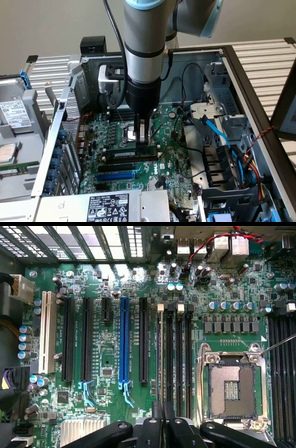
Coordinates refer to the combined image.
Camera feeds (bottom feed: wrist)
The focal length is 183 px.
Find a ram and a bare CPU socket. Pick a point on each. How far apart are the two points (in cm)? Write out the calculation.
Ram: at (160, 351), depth ≈ 19.7 cm
Bare CPU socket: at (231, 389), depth ≈ 19.5 cm
Gap across the image ≈ 8.7 cm
Depth gap = 19.7 − 19.5 = 0.2 cm
Total distance = √(gap across the image² + depth gap²) = √(8.7² + 0.2²) = 8.7 cm
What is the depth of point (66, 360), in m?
0.19
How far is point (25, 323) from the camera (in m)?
0.20
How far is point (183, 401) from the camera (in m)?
0.19
